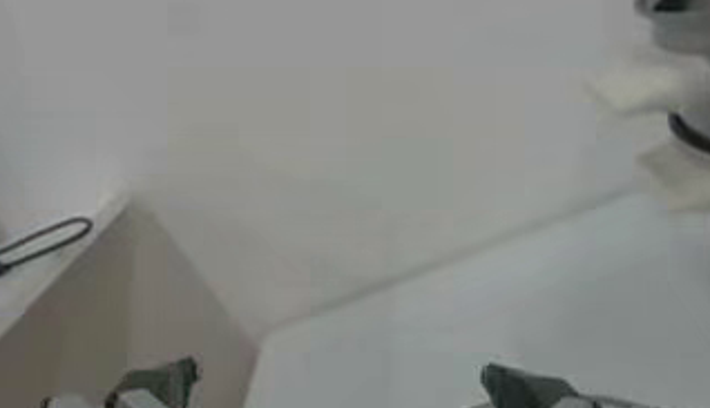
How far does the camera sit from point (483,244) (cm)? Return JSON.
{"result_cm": 74.6}

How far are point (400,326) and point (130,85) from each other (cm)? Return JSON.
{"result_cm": 35.5}

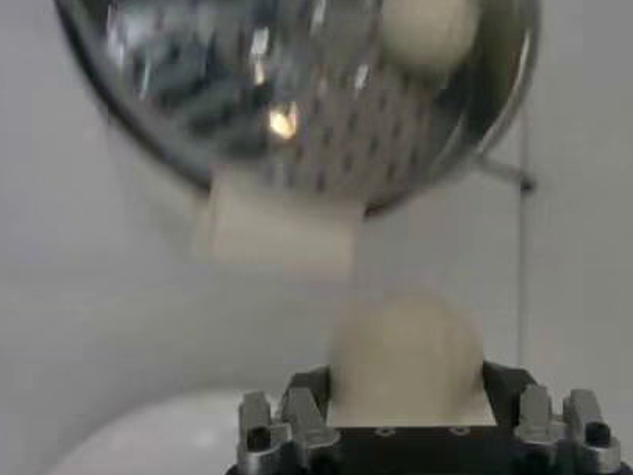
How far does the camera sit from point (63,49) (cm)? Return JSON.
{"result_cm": 45.6}

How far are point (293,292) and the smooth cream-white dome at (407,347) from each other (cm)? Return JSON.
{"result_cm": 26.0}

